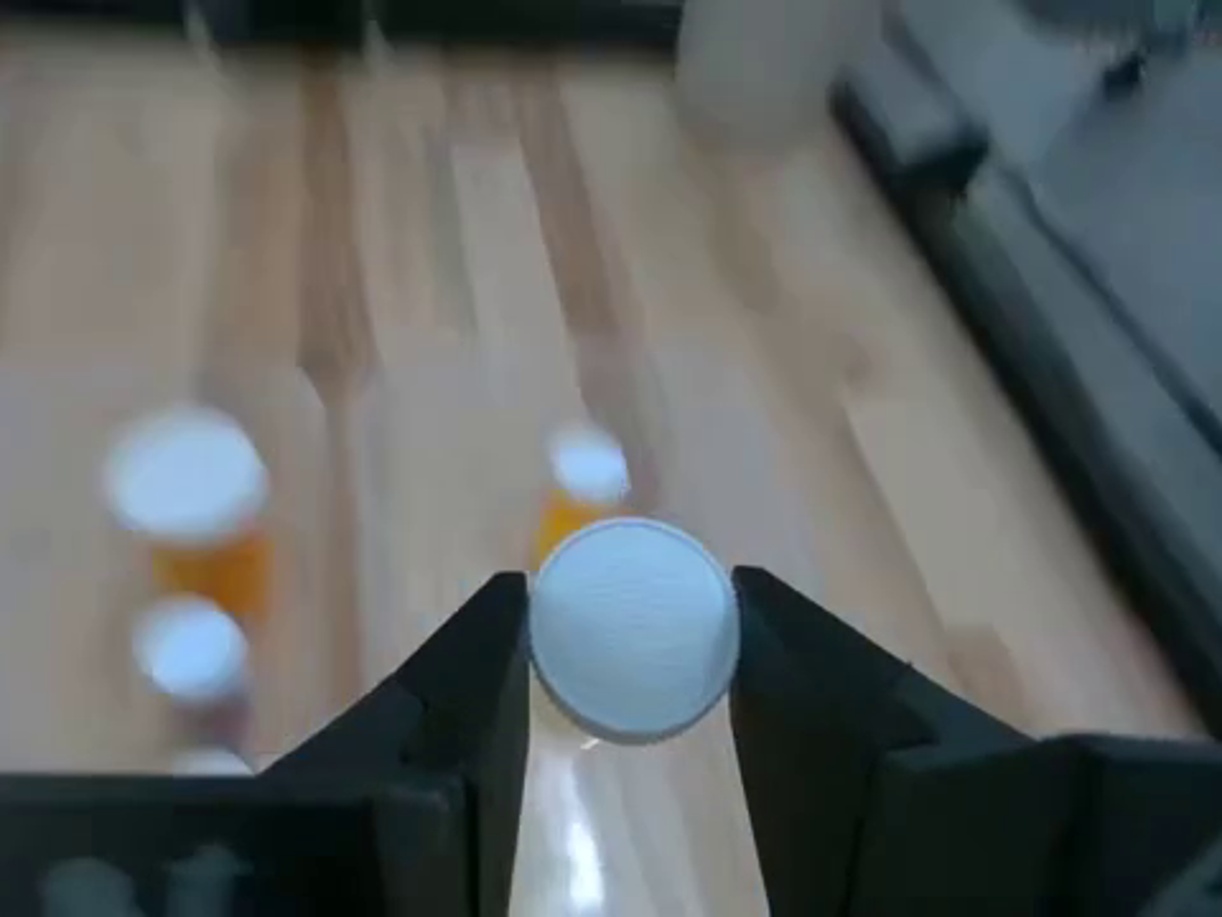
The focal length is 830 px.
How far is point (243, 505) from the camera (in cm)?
26.0
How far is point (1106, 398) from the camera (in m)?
0.448
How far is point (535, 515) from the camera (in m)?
0.361
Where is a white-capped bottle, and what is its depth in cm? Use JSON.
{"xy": [632, 627], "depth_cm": 9.5}
